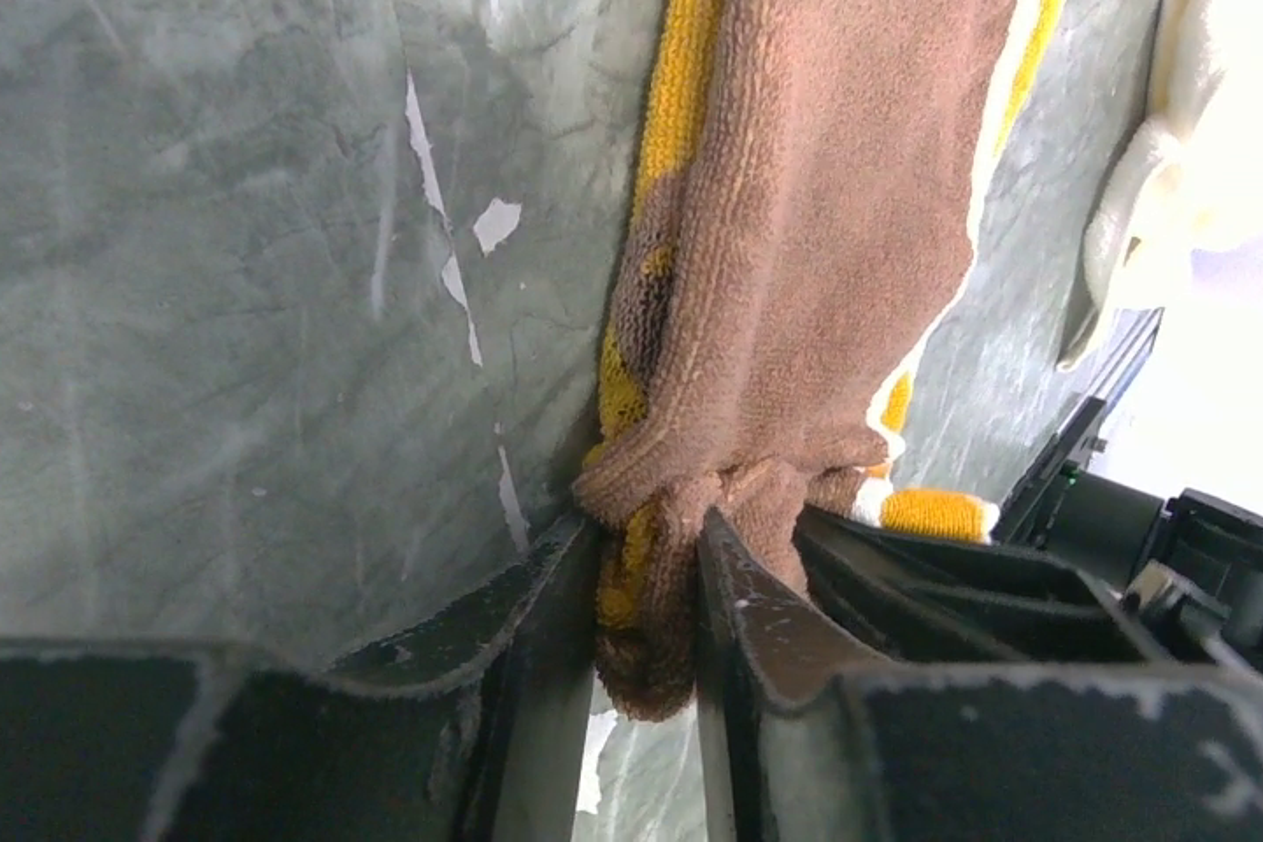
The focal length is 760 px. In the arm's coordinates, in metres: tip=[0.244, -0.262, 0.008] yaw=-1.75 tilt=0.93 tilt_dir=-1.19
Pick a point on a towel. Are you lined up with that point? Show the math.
Towel: at (1204, 183)
Going straight down, the gripper lands at: (642, 514)
Error right in the picture ~ 0.353 m
Error up in the picture ~ 0.031 m
Picture right, in the arm's axes = (cos(yaw), sin(yaw)) = (cos(-1.75), sin(-1.75)) = (-0.178, -0.984)
Picture up, in the arm's axes = (-sin(yaw), cos(yaw)) = (0.984, -0.178)
Move = error right * picture right + error up * picture up = 0.353 * (-0.178, -0.984) + 0.031 * (0.984, -0.178) = (-0.032, -0.353) m
Goal = tip + move = (0.244, -0.262) + (-0.032, -0.353) = (0.212, -0.615) m
Distance to move = sqrt((-0.032)**2 + (-0.353)**2) = 0.354 m
Lined up (within 0.02 m)? 0.354 >= 0.02, so no
